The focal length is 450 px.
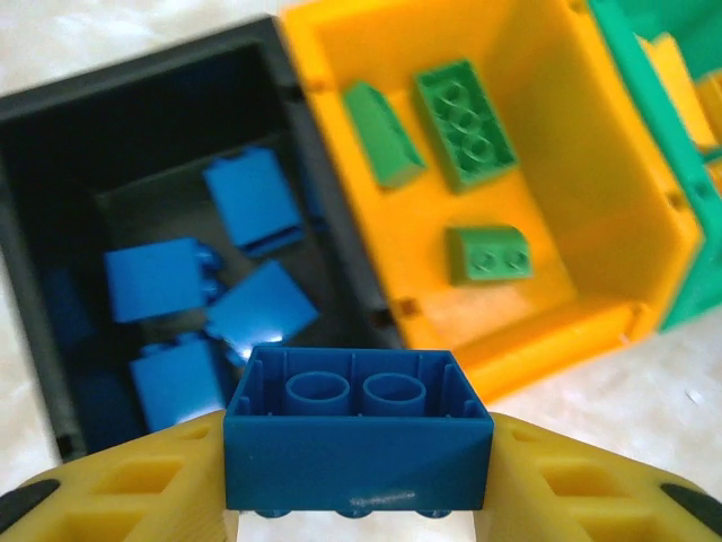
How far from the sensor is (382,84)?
0.753 ft

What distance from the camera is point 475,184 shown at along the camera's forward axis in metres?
0.23

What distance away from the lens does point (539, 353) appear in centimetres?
19.4

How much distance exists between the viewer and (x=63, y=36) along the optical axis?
0.798 ft

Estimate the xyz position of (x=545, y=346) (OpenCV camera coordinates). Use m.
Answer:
(0.084, 0.031, 0.193)

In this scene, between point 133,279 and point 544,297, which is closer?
point 133,279

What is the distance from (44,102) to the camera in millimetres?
157

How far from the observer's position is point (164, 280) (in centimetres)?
19.6

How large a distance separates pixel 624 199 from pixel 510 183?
2.73 inches

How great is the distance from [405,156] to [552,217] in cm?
9.0

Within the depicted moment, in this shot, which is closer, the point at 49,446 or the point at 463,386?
the point at 463,386

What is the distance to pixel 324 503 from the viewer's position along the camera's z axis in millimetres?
83

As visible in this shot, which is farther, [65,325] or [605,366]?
[605,366]

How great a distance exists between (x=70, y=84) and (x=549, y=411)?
10.30 inches

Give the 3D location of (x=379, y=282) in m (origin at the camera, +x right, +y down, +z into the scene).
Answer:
(0.009, 0.003, 0.157)

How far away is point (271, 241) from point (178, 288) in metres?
0.05

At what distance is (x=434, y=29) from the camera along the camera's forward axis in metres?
0.20

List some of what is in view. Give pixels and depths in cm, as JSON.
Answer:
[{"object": "orange-yellow bin", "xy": [586, 226], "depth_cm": 21.5}, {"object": "blue brick", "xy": [359, 446], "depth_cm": 8.0}, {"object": "black bin", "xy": [147, 79], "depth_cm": 16.3}]
